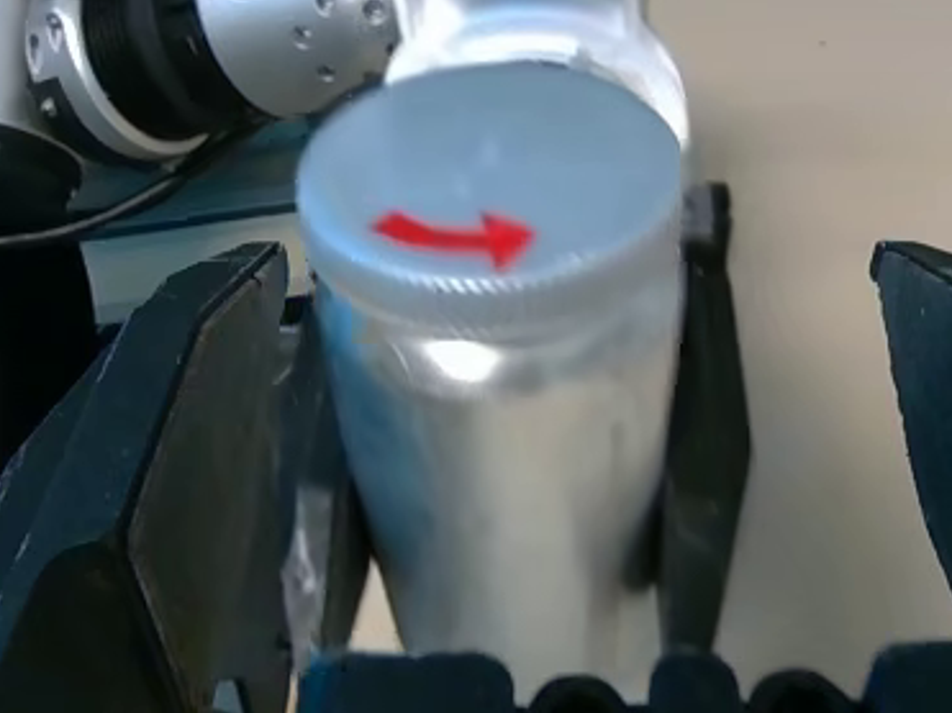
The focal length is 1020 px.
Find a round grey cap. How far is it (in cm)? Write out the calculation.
Pixel: (473, 196)
Edge pixels: (298, 214), (682, 181)
Size in pixels = √((682 − 298)² + (214 − 181)²) = 385 px
Physical size ≈ 4.6 cm
Depth = focal length × physical size ÷ size in pixels = 1020 × 4.6 ÷ 385 = 12.2 cm
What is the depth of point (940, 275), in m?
0.11
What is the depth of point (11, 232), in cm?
32.4
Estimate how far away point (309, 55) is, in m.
0.26
